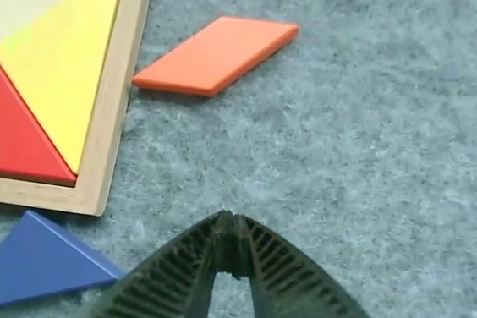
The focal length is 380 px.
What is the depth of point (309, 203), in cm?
15.8
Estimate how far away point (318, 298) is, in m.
0.09
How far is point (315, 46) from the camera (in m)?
0.17
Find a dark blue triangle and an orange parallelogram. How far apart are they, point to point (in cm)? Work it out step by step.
Dark blue triangle: at (37, 263), depth: about 14.5 cm
Orange parallelogram: at (216, 52), depth: about 16.3 cm
Offset across the image: about 10.7 cm
Depth offset = 16.3 - 14.5 = 1.8 cm
Total distance = sqrt(offset across the image^2 + depth offset^2) = sqrt(10.7^2 + 1.8^2) = 10.9 cm
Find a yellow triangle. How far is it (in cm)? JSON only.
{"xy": [58, 49], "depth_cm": 16.3}
